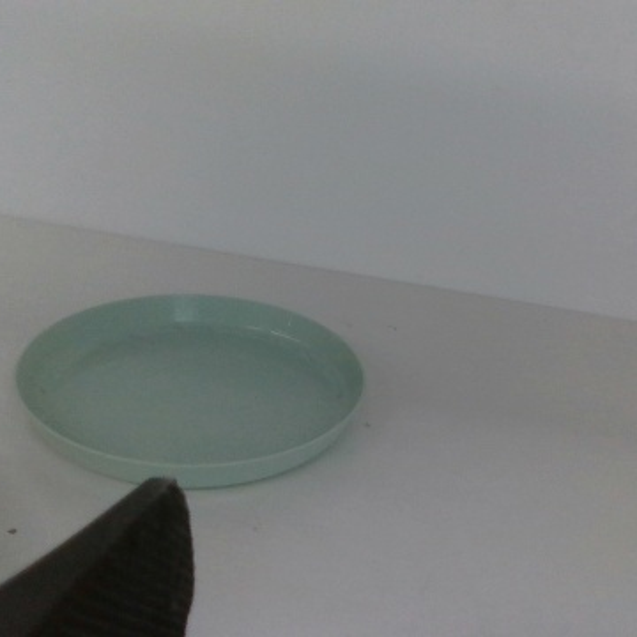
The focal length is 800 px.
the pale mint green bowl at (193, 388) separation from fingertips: 0.355 m.
